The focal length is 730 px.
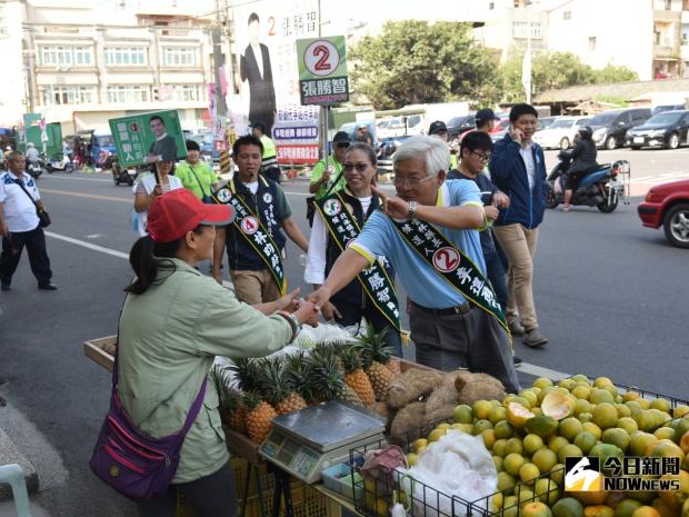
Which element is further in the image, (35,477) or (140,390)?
(35,477)

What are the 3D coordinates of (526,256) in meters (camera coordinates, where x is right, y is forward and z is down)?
(1.55, 6.28, -0.02)

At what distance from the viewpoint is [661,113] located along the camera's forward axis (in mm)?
28507

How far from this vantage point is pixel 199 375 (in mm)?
2726

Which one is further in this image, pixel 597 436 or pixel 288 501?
pixel 288 501

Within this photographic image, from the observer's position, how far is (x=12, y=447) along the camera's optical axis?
449 centimetres

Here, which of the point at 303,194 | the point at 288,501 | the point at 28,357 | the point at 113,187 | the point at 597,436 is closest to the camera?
the point at 597,436

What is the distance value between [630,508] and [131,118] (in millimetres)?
7314

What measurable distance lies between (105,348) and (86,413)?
1.33 metres

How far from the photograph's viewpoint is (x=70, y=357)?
272 inches

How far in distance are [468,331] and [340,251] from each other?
4.75 ft

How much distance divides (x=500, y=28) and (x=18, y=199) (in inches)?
2550

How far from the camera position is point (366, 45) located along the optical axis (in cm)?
4831

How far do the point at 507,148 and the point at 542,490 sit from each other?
429 centimetres

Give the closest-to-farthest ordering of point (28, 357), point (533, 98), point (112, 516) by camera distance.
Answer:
1. point (112, 516)
2. point (28, 357)
3. point (533, 98)

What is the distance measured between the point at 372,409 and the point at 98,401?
10.4 feet

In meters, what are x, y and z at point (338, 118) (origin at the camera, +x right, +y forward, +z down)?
(-0.21, 25.31, -4.85)

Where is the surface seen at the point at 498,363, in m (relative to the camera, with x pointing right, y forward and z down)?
(0.79, 3.78, 0.54)

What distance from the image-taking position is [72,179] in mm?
32240

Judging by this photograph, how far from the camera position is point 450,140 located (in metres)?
29.4

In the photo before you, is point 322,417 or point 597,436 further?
point 322,417

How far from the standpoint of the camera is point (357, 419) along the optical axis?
116 inches

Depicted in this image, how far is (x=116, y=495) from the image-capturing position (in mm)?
4267
